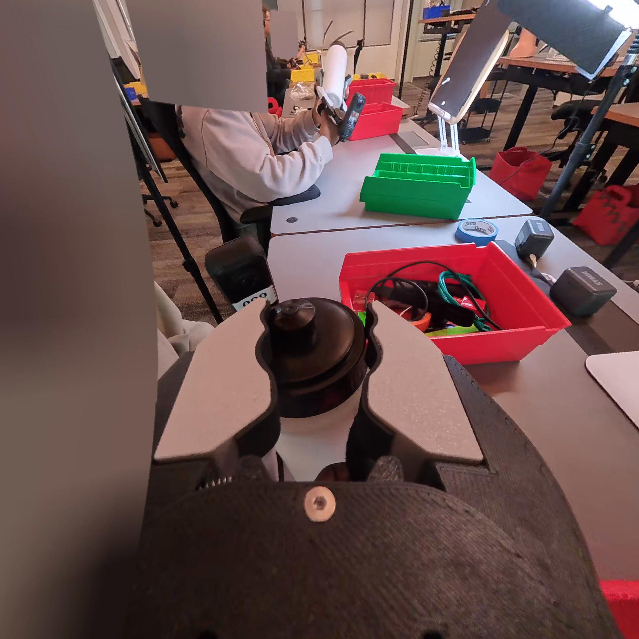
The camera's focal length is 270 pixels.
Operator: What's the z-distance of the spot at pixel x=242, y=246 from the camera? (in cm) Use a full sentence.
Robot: The spot at pixel x=242, y=246 sits 19.9 centimetres from the camera.
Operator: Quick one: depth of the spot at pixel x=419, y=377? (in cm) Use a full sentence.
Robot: Seen from the camera, the spot at pixel x=419, y=377 lies at a depth of 8.3 centimetres.
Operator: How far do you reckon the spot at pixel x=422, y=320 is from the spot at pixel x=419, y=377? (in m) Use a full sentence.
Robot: From the spot at pixel x=422, y=320 to the spot at pixel x=419, y=377 it is 0.409 metres.
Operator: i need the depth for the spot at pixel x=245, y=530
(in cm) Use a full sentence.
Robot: In this image, the depth of the spot at pixel x=245, y=530 is roughly 4.6 centimetres.
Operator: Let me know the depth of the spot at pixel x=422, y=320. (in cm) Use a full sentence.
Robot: The distance from the camera to the spot at pixel x=422, y=320 is 46.4 centimetres.
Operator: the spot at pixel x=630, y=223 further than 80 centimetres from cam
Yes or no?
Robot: Yes
